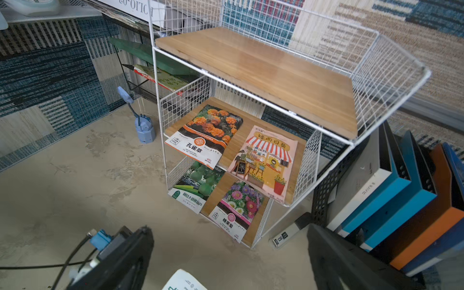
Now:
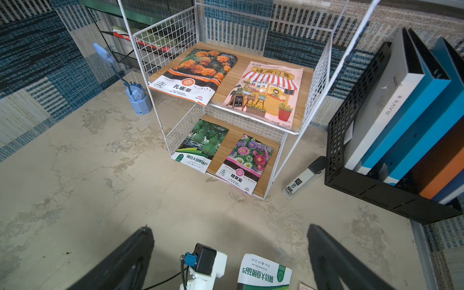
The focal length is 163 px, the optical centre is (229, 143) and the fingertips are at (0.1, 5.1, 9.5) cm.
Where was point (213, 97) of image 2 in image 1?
[220, 160]
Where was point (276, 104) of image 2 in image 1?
[272, 175]
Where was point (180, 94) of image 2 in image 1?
[192, 154]
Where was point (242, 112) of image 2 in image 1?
[243, 180]
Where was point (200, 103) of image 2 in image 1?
[208, 166]
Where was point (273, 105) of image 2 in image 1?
[270, 176]
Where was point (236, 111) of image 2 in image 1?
[239, 178]
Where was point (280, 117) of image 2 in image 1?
[276, 189]
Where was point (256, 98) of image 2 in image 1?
[256, 167]
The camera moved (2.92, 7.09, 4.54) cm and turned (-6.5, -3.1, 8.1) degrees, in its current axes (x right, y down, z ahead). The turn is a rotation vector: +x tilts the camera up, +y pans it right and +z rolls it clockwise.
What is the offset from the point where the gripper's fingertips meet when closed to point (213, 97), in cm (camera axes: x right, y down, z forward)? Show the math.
Match in image 1: (220, 160)
Lens distortion: small, but non-square pixels can throw off triangulation
Depth ~ 28.7 cm
Right of the camera ~ -2.7 cm
Down from the camera ~ -7.5 cm
Offset = (right, down, depth) - fingertips = (-2.7, -7.5, 28.7) - (0.1, 5.1, 9.5) = (-2.8, -12.6, 19.2) cm
If I closed now, would that point be between the fingertips? no
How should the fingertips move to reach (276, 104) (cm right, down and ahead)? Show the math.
Match in image 1: (272, 175)
Lens distortion: small, but non-square pixels can throw off triangulation
Depth ~ 27.5 cm
Right of the camera ~ 7.9 cm
Down from the camera ~ -6.2 cm
Offset = (right, down, depth) - fingertips = (7.9, -6.2, 27.5) - (0.1, 5.1, 9.5) = (7.8, -11.3, 18.0) cm
If I closed now, would that point be between the fingertips? no
